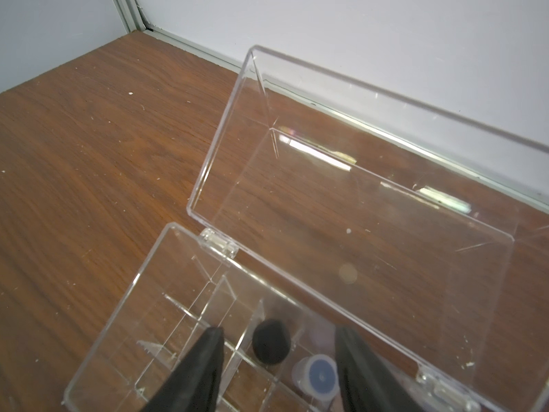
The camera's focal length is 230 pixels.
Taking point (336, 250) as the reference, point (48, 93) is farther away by 12.0 centimeters.
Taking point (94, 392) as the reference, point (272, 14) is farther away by 16.6 centimeters.
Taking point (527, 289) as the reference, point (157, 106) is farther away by 13.0 centimeters.
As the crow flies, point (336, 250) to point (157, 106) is 33.3 centimeters.
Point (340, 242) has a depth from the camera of 24.4 centimeters.
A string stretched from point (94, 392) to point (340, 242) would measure 23.7 centimeters.
